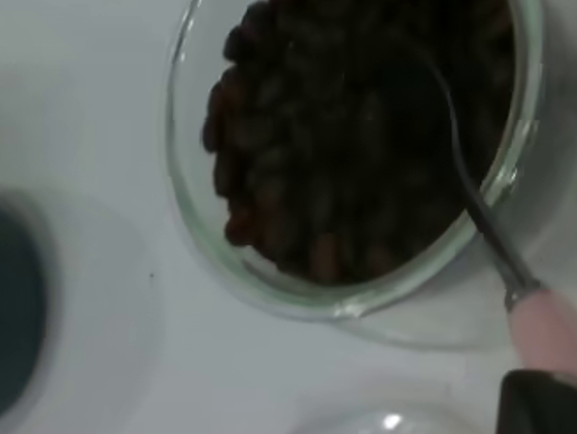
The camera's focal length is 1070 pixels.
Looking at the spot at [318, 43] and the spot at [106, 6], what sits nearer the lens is the spot at [318, 43].
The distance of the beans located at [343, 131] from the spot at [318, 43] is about 2.1 cm.
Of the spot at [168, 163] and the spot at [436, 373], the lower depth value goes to the spot at [168, 163].
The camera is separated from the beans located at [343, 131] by 21.0 cm.
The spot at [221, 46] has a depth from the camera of 23.0 cm.
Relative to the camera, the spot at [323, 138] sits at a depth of 21.2 cm.
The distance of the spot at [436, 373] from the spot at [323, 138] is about 8.5 cm.
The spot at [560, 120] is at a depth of 25.1 cm.
